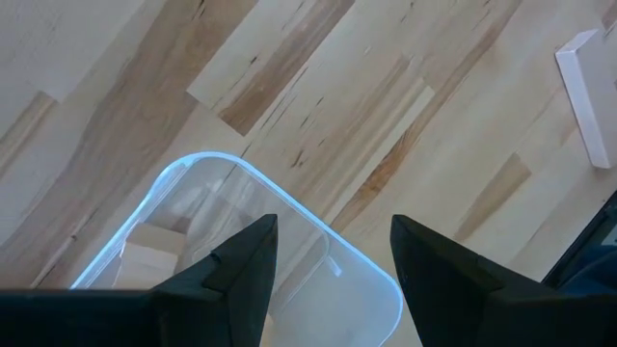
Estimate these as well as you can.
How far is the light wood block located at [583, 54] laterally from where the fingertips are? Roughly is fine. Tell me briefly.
20 cm to the right, approximately.
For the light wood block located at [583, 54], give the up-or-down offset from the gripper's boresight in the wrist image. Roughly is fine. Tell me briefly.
6 cm up in the tool frame.
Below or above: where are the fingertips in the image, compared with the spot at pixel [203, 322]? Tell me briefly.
The fingertips appear above the spot at pixel [203, 322] in the image.
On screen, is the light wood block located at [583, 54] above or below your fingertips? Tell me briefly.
In the photo, the light wood block located at [583, 54] is above the fingertips.
